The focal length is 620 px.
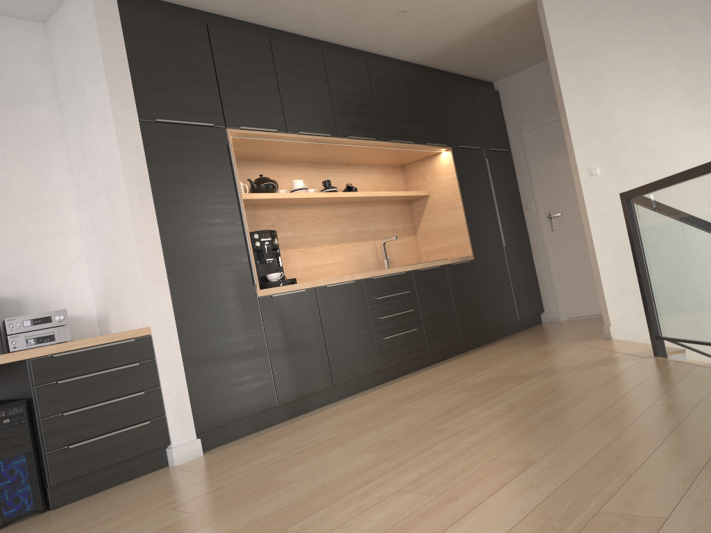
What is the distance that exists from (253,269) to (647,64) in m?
3.42

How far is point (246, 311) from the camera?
12.4 feet

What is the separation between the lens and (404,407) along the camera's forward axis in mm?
3631

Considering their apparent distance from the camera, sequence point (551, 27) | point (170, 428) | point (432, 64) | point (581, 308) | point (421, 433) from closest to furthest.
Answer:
point (421, 433)
point (170, 428)
point (551, 27)
point (432, 64)
point (581, 308)

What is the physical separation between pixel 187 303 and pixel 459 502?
81.1 inches

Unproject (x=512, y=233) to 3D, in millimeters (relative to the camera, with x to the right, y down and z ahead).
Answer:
(1637, -345, 6438)

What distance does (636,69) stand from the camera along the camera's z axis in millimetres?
4749

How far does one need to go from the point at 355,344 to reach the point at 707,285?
226cm

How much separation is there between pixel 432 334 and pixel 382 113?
1895mm

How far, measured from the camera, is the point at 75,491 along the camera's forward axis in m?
2.92

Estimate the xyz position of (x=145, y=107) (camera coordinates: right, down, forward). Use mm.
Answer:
(-1195, -907, 3503)

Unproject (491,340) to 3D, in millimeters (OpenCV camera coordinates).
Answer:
(1304, 707, 5886)

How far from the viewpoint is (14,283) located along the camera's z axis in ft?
11.2

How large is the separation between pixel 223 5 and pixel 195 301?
1941mm

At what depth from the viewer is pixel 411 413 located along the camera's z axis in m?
3.41

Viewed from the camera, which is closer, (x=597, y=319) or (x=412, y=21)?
(x=412, y=21)

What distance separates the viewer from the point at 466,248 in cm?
583

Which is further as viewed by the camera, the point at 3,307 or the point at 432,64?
the point at 432,64

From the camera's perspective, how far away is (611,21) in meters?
4.76

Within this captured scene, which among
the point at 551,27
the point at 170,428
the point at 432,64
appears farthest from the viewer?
the point at 432,64

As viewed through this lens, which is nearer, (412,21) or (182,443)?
(182,443)

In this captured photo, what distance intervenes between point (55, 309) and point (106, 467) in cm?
103

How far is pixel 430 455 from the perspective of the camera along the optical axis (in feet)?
8.33
